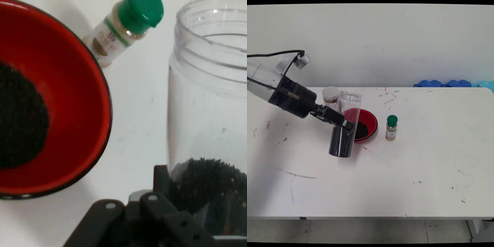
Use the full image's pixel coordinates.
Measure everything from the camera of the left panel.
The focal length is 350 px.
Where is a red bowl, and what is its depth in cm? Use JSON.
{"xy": [66, 81], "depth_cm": 33.0}
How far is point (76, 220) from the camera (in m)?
0.334
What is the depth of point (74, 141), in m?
0.321
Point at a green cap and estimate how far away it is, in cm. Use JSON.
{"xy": [126, 25], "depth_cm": 32.2}
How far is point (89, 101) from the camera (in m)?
0.322
